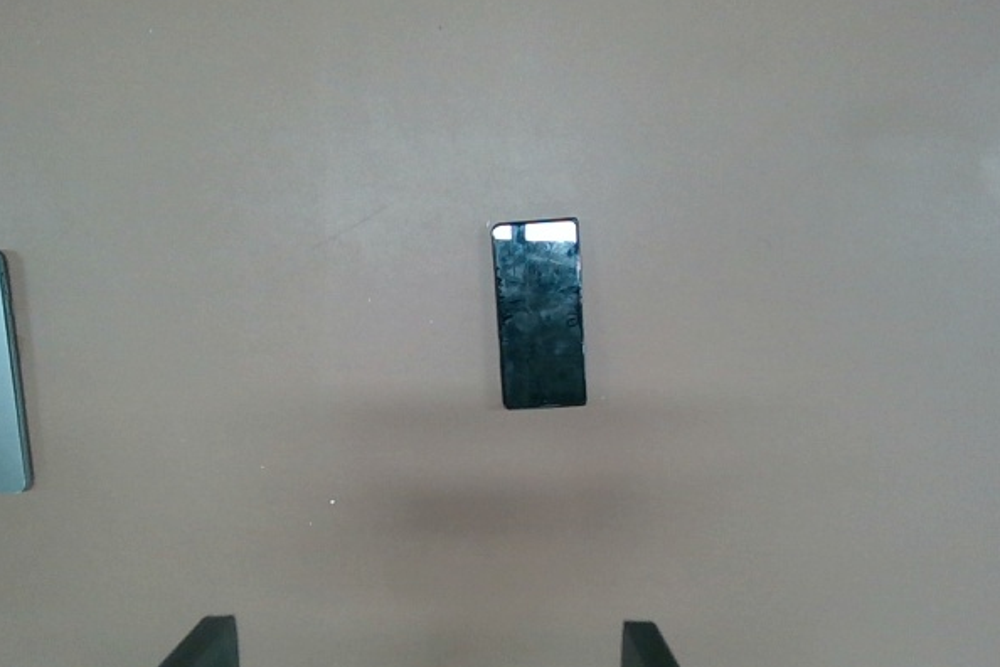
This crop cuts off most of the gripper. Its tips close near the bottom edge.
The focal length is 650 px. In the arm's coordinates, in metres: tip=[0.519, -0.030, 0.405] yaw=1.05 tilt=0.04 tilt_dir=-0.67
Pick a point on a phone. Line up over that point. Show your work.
Phone: pixel (536, 253)
Going straight down, the gripper lands at: (464, 395)
Gap right in the image ≈ 0.061 m
Gap up in the image ≈ 0.119 m
Image right, in the arm's axes = (cos(yaw), sin(yaw)) = (cos(1.05), sin(1.05)) = (0.498, 0.867)
Image up, in the arm's axes = (-sin(yaw), cos(yaw)) = (-0.867, 0.498)
Move = gap right × image right + gap up × image up = 0.061 × (0.498, 0.867) + 0.119 × (-0.867, 0.498) = (-0.073, 0.112) m
Target = tip + move = (0.519, -0.030) + (-0.073, 0.112) = (0.446, 0.082) m
Length of the move = √((-0.073)² + 0.112²) = 0.134 m
Lined up already (within 0.02 m)? 0.134 ≥ 0.02, so no
